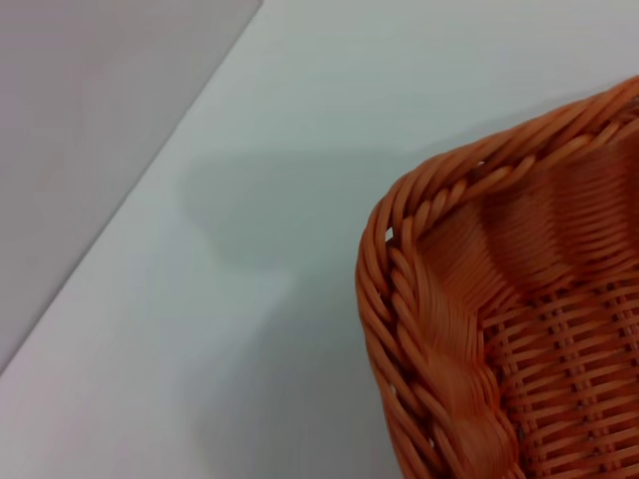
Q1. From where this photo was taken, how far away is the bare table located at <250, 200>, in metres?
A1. about 0.294 metres

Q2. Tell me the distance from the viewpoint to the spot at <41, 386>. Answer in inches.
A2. about 11.9 inches

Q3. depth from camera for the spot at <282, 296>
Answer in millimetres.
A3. about 285 millimetres

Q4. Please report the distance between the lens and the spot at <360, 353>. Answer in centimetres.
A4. about 27.5 centimetres

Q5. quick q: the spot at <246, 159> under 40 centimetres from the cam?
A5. yes

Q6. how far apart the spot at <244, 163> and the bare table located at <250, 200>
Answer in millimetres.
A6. about 19 millimetres

